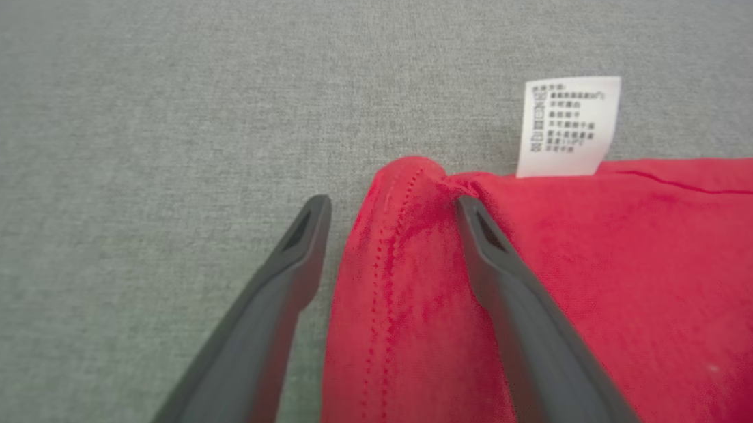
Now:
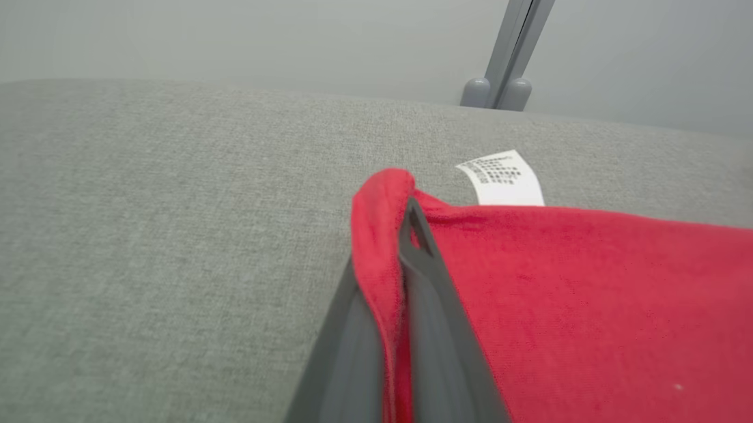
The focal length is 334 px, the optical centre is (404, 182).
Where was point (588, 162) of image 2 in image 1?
[626, 16]
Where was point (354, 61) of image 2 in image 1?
out of view
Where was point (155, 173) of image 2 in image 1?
[142, 59]
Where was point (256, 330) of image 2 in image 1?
[279, 203]
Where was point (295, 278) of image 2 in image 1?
[312, 151]
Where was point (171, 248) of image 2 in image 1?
[174, 131]
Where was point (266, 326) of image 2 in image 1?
[288, 198]
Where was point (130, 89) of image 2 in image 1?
out of view
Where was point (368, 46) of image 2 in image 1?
out of view
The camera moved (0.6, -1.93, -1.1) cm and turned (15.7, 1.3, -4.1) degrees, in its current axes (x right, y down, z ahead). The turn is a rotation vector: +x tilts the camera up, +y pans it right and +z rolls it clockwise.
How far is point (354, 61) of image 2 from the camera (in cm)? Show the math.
Match in image 1: out of view, so can't triangulate
Depth by eye ≈ 51.9 cm
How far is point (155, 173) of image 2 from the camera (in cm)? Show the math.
Match in image 1: (142, 59)
Lens distortion: too large to triangulate
Depth by eye ≈ 17.3 cm
